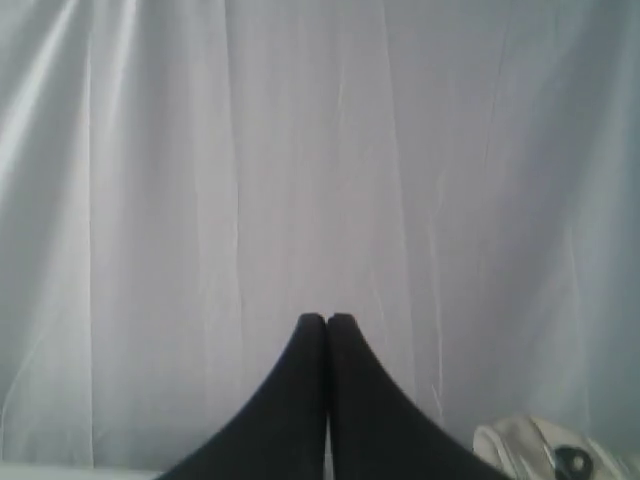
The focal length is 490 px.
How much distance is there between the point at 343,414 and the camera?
0.261 ft

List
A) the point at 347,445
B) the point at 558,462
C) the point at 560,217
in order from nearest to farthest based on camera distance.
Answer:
the point at 347,445
the point at 558,462
the point at 560,217

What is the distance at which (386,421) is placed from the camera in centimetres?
7.3

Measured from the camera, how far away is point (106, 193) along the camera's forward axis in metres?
0.66

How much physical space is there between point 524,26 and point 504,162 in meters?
0.17

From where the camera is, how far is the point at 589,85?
23.99 inches

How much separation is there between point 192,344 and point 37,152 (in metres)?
0.33

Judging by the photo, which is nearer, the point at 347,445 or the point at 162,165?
the point at 347,445

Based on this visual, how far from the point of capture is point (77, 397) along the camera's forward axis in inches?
26.43

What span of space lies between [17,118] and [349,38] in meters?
0.45

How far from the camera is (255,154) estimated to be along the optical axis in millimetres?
647

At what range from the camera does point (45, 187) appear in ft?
2.19

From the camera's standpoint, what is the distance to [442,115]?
0.62 m

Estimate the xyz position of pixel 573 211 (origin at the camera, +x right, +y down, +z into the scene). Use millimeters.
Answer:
(314, -8, 612)

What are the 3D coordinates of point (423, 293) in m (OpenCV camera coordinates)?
(0.134, 0.096, 0.628)

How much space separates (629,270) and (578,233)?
7.1 centimetres

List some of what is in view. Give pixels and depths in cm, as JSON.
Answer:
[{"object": "duffel bag", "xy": [530, 451], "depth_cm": 41.4}]

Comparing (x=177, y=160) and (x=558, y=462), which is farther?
(x=177, y=160)
